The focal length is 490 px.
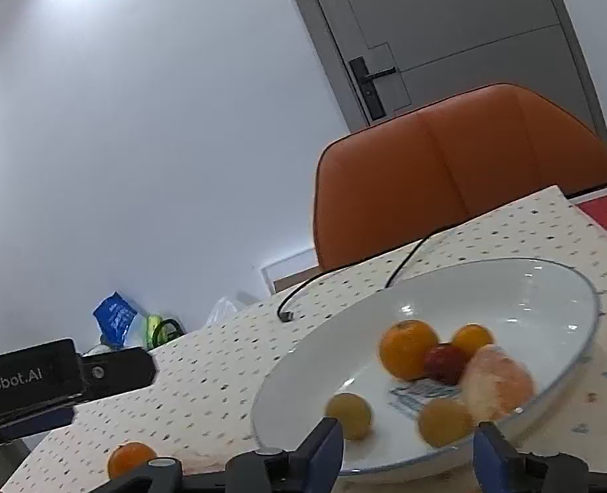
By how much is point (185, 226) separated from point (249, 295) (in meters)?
0.39

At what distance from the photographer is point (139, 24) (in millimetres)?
1813

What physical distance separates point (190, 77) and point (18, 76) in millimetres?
966

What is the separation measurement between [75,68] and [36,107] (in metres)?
0.28

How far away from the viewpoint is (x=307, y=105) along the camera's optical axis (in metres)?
1.77

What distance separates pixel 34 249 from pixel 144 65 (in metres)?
1.05

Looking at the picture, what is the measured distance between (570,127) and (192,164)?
1522mm

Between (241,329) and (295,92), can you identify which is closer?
(241,329)

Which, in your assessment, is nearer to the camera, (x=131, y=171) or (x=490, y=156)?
(x=490, y=156)

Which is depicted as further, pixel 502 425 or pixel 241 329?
pixel 241 329

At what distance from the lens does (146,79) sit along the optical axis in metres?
1.87

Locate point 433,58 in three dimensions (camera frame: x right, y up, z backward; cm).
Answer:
(42.7, 67.4, -161.0)

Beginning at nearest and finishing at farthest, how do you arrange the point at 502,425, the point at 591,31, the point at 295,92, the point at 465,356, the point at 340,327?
the point at 502,425 < the point at 465,356 < the point at 340,327 < the point at 591,31 < the point at 295,92

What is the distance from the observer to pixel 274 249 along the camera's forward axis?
76.47 inches

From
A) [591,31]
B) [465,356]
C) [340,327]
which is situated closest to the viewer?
[465,356]

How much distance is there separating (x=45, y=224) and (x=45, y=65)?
74.3 centimetres

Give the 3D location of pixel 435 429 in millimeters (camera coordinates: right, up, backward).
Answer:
(60, -86, -213)

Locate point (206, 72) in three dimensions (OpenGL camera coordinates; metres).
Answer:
(-0.393, 0.671, -1.813)

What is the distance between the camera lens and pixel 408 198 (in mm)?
734

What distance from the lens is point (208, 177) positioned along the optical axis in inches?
75.69

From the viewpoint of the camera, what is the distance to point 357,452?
0.25 metres

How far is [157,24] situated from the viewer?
1798 mm

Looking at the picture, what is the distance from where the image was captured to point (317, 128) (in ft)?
5.86
